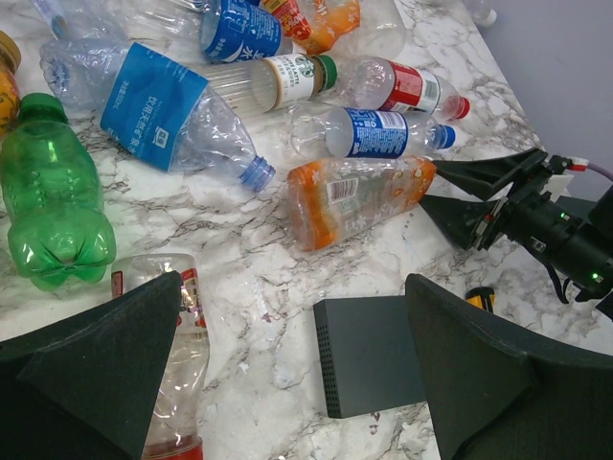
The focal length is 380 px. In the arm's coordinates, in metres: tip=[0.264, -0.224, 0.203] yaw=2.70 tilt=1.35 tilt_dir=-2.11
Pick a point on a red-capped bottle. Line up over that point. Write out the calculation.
Red-capped bottle: pixel (177, 364)
Going straight down, the gripper lands at: (213, 342)
Error right in the image ~ -0.023 m
Error up in the image ~ -0.016 m
Image right, in the arm's axes = (cos(yaw), sin(yaw)) = (cos(2.70), sin(2.70)) = (-0.904, 0.427)
Image up, in the arm's axes = (-sin(yaw), cos(yaw)) = (-0.427, -0.904)
Move = error right * image right + error up * image up = -0.023 * (-0.904, 0.427) + (-0.016) * (-0.427, -0.904) = (0.028, 0.005) m
Target = tip + move = (0.264, -0.224) + (0.028, 0.005) = (0.292, -0.219) m
Length of the move = sqrt(0.028**2 + 0.005**2) = 0.028 m
Lined up before the move (within 0.02 m)? 0.028 >= 0.02, so no
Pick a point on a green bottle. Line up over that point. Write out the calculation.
Green bottle: pixel (53, 211)
Going straight down, the gripper lands at: (213, 342)
Error right in the image ~ -0.115 m
Error up in the image ~ 0.067 m
Image right, in the arm's axes = (cos(yaw), sin(yaw)) = (cos(2.70), sin(2.70)) = (-0.904, 0.427)
Image up, in the arm's axes = (-sin(yaw), cos(yaw)) = (-0.427, -0.904)
Move = error right * image right + error up * image up = -0.115 * (-0.904, 0.427) + 0.067 * (-0.427, -0.904) = (0.075, -0.110) m
Target = tip + move = (0.264, -0.224) + (0.075, -0.110) = (0.339, -0.334) m
Length of the move = sqrt(0.075**2 + (-0.110)**2) = 0.133 m
Lined up before the move (within 0.02 m)? 0.133 >= 0.02, so no
